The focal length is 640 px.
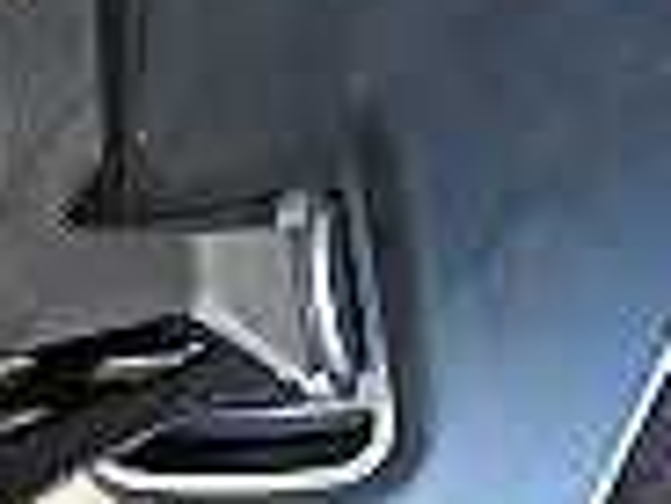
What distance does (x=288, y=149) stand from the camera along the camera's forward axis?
1.477 feet

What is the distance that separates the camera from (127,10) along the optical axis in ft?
1.665

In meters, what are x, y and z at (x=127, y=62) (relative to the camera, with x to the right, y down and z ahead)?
(-0.167, -0.152, 0.497)

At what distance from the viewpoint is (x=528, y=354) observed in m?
0.370

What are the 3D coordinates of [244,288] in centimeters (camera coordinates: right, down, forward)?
(-3.9, 1.6, 27.0)

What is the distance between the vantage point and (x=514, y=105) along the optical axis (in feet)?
1.271

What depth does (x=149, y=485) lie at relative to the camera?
15.23 inches

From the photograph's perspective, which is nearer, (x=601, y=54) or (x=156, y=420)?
(x=156, y=420)

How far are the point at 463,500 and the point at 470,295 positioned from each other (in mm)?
116

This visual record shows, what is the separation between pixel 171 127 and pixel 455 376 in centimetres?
27.7

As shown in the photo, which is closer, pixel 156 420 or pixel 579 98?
pixel 156 420

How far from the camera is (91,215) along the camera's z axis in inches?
17.85

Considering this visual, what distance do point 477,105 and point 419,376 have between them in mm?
166

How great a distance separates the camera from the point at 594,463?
1.169 ft

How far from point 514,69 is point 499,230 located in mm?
97

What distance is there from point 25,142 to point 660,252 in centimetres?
44.6

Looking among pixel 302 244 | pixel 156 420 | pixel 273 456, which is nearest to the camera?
pixel 156 420

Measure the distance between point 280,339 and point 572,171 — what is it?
0.653ft

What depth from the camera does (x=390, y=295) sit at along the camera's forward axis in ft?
1.284

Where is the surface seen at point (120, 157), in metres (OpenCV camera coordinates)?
(-0.166, -0.073, 0.477)

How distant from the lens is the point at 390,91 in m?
0.408

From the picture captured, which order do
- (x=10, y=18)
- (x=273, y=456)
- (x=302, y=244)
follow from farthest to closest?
(x=10, y=18) → (x=273, y=456) → (x=302, y=244)

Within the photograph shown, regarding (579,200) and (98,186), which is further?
(98,186)
